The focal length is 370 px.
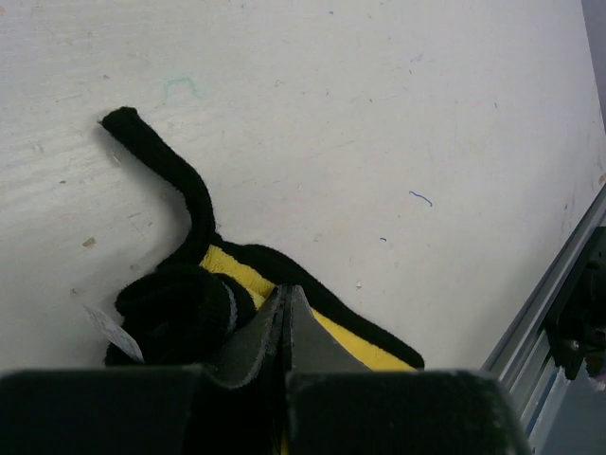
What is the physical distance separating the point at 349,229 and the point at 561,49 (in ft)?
1.281

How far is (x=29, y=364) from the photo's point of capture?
0.344ft

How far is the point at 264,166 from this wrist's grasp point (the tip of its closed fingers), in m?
0.054

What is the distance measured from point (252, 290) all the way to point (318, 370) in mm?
75

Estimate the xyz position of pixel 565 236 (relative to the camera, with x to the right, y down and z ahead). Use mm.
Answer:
(267, 6, 379)

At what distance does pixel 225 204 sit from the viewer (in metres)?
0.146

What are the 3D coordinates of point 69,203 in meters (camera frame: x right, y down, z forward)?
(-0.074, -0.008, 0.113)

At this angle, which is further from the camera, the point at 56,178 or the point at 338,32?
the point at 338,32

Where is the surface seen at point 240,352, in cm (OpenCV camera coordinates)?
(-1.6, 2.8, 8.3)

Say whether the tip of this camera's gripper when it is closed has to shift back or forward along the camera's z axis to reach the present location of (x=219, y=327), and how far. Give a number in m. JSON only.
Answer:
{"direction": "back", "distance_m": 0.035}

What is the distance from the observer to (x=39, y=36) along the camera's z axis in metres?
0.111

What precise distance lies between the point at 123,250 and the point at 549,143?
399mm

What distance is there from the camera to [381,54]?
0.210 m

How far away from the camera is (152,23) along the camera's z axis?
0.433 ft

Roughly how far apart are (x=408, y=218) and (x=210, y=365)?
0.167 meters

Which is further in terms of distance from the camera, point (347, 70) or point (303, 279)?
point (347, 70)

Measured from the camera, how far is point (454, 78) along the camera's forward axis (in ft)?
0.846

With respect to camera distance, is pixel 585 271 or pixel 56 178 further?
pixel 585 271

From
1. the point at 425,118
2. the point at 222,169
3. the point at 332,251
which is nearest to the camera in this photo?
the point at 222,169

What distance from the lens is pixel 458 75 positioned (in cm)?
26.3

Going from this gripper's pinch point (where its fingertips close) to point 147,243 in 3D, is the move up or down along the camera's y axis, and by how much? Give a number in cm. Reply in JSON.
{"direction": "up", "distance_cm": 2.0}

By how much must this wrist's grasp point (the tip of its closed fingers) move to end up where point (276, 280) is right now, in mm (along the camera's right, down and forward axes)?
(-5, -4, 3)

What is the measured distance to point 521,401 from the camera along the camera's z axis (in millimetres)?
288

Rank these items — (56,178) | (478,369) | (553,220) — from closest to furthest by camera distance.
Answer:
(56,178) < (478,369) < (553,220)

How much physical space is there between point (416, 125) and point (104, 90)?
0.564 feet

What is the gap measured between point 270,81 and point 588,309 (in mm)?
384

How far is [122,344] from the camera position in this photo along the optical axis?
0.114 meters
